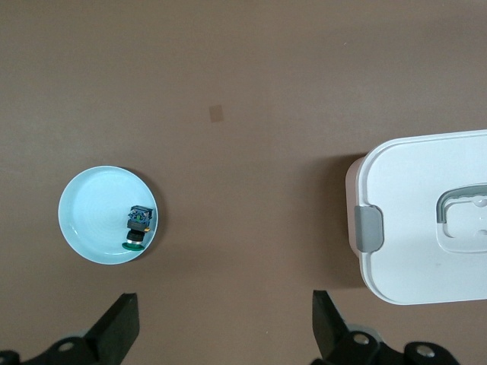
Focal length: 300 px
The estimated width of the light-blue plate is 184 mm.
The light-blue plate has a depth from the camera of 555 mm.
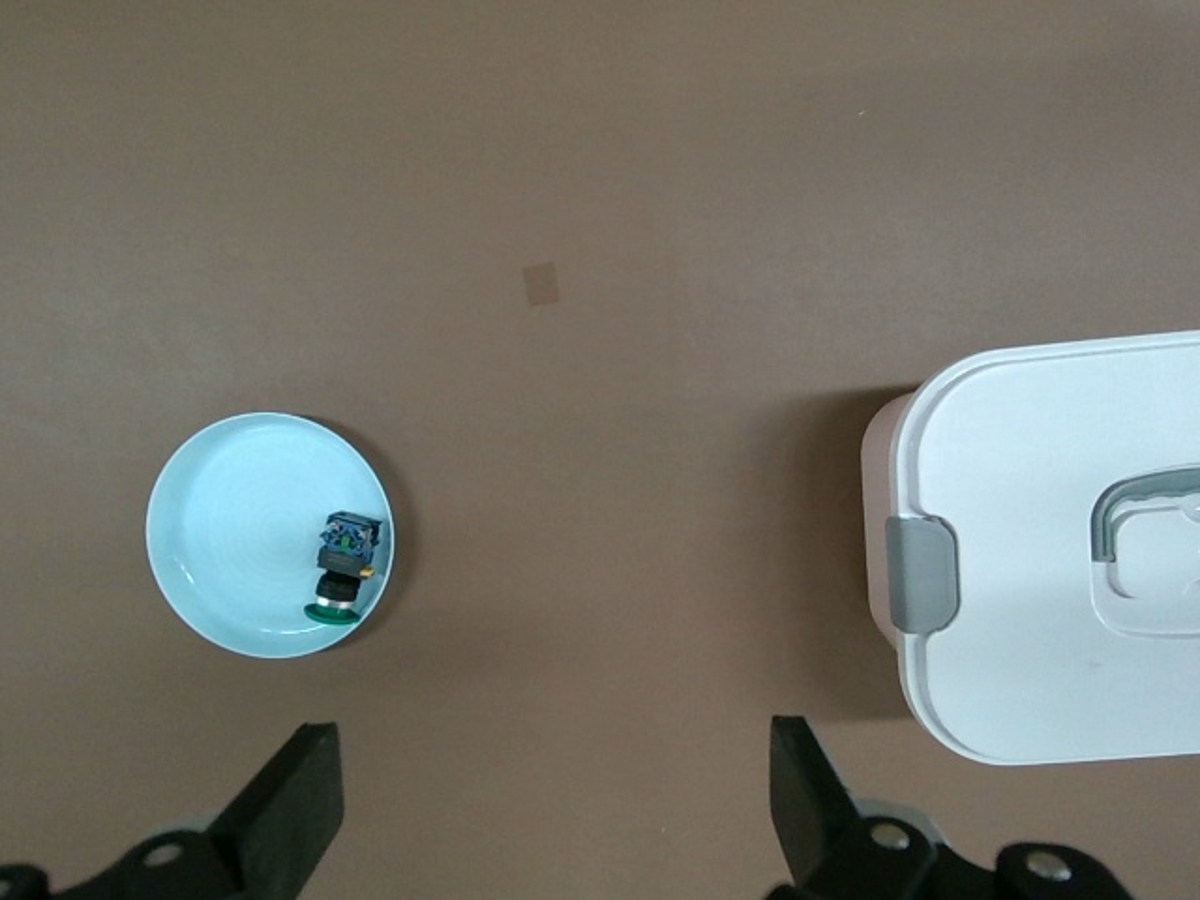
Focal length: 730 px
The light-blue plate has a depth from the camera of 551 mm.
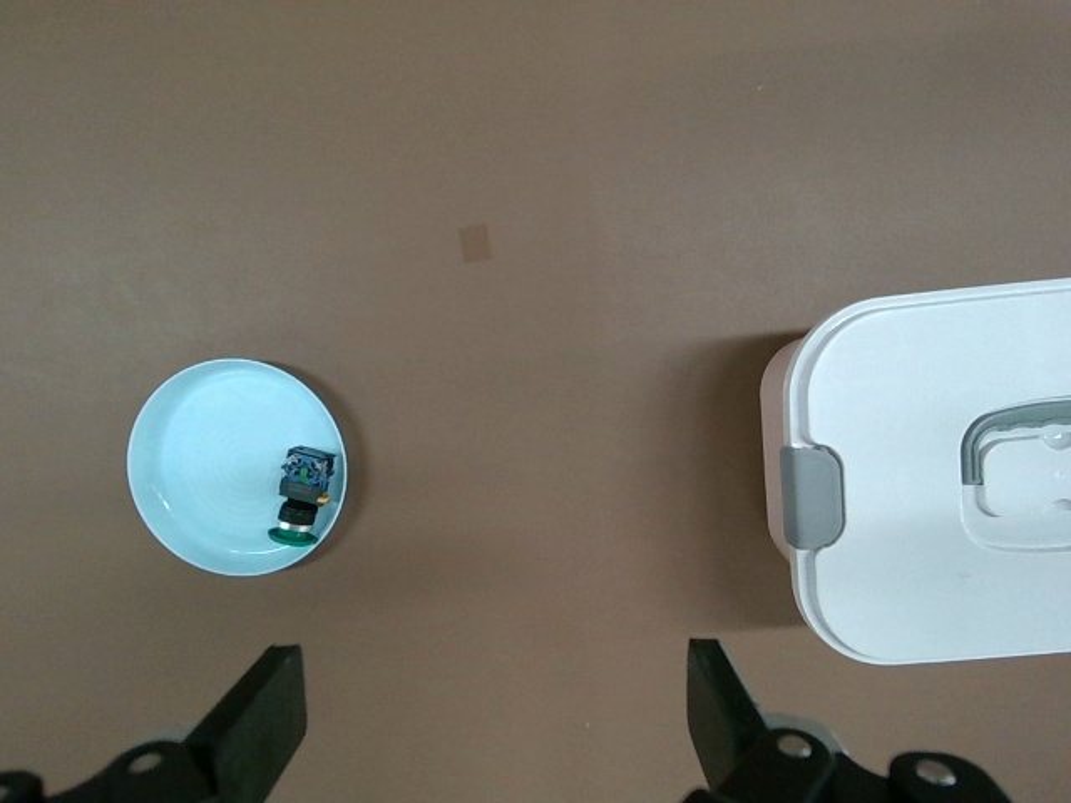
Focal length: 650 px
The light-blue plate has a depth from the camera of 554 mm.
